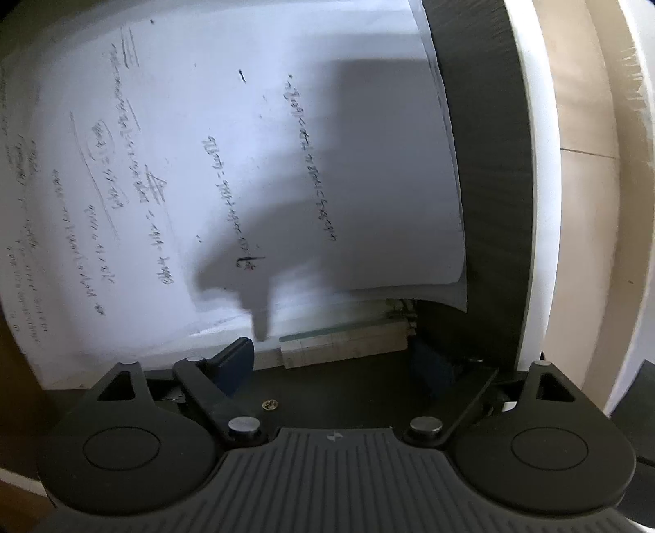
viewer distance to the surface at (82, 336):
14.8 cm
3D distance between the surface at (321, 46) and the surface at (148, 104):
10.3 cm
the surface at (159, 85) camera depth:
12.3 cm
depth at the surface at (167, 170):
14.1 cm
deeper of the surface at (109, 89) and the surface at (81, 287):
the surface at (81, 287)
range the surface at (167, 170) to the surface at (82, 336):
12.7 cm
measured depth of the surface at (148, 104):
12.5 cm
the surface at (321, 46) depth value:
14.0 cm
